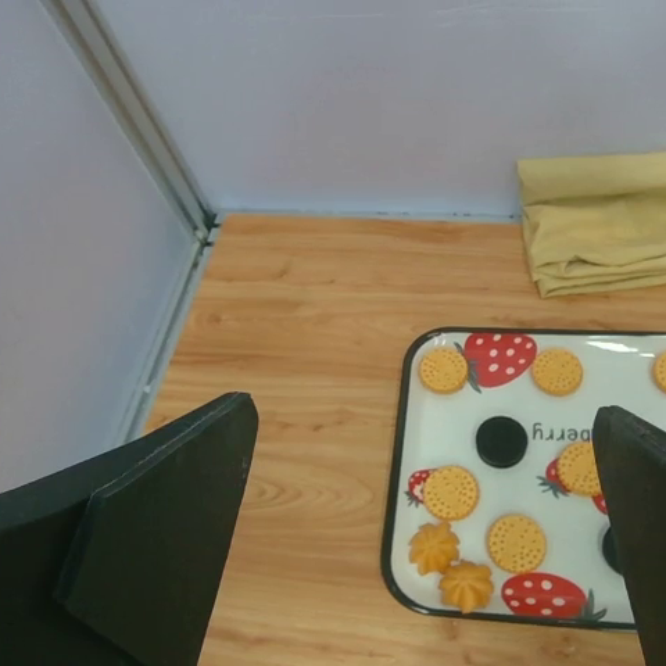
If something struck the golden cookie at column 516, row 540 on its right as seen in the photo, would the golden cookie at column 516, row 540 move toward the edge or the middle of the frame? the middle
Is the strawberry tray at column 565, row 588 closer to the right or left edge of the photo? right
